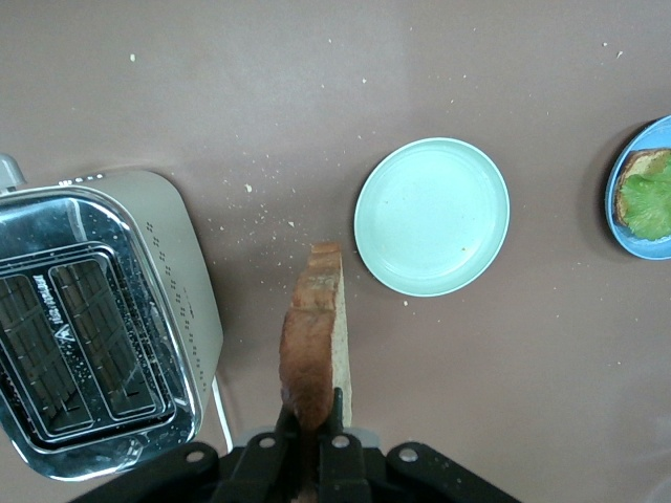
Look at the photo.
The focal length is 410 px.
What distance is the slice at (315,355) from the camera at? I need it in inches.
It's 5.1 inches away.
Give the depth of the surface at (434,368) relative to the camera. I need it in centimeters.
Estimated at 58.5 centimeters.
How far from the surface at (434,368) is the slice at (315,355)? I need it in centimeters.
Somewhere around 49.6 centimeters.
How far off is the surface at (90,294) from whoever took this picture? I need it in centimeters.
Around 34.4 centimeters.
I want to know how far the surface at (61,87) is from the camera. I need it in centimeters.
About 42.0 centimeters.
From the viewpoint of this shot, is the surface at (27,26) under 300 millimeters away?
No
